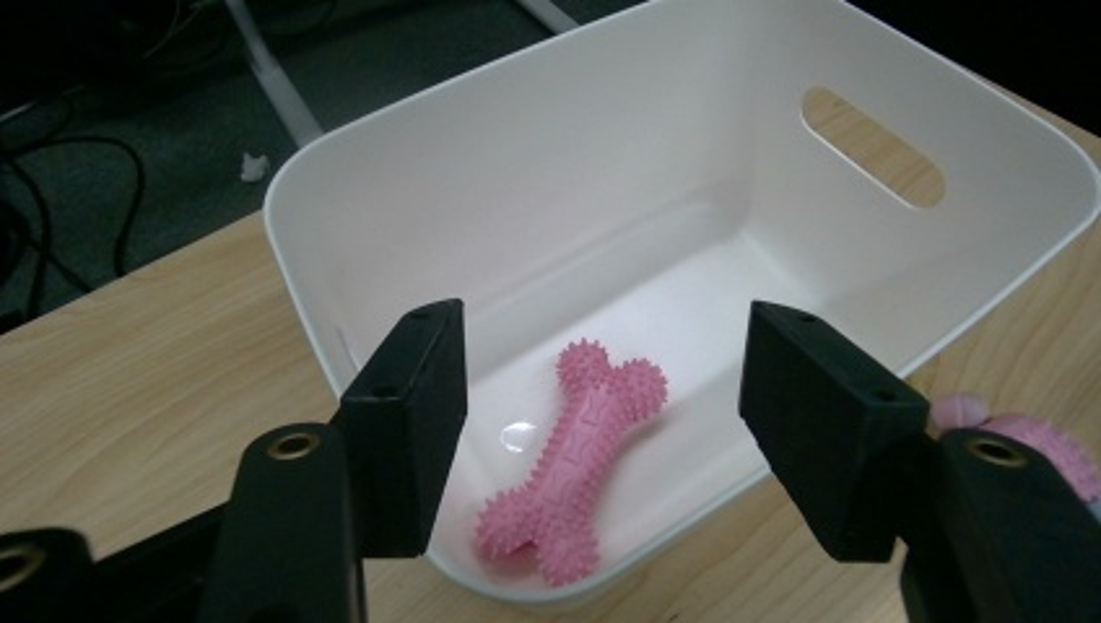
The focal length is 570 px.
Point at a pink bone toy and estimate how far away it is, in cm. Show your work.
Position in the image: (575, 458)
Opposite edges: (527, 567), (613, 364)
Size in the image = √((613 - 527)² + (567 - 364)²) = 220 px
Actual size ≈ 10.3 cm
Distance from the camera = focal length · actual size / size in the image = 570 · 10.3 / 220 = 26.7 cm
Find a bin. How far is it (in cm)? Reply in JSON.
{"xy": [390, 170], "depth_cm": 23.1}
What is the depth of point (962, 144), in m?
0.231
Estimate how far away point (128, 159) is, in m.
1.320
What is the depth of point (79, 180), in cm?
128.6
